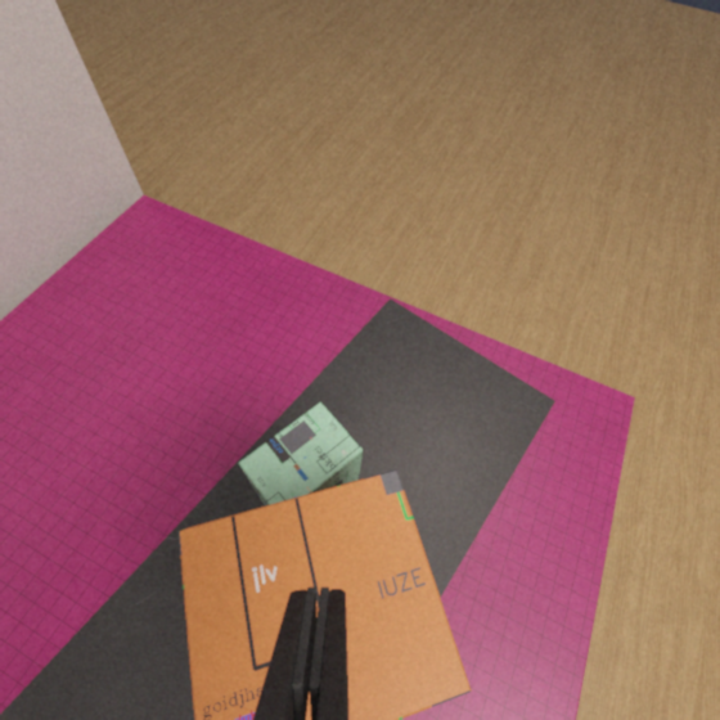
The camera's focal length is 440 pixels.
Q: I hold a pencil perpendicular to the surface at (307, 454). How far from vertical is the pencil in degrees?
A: 0°
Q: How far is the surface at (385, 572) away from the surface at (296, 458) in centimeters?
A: 10.9 cm
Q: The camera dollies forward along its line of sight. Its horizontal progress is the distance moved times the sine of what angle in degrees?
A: 30°
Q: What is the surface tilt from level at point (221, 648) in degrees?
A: 0°
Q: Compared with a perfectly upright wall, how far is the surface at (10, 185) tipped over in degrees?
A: 0°
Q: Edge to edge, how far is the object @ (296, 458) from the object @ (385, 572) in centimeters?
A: 0.6 cm
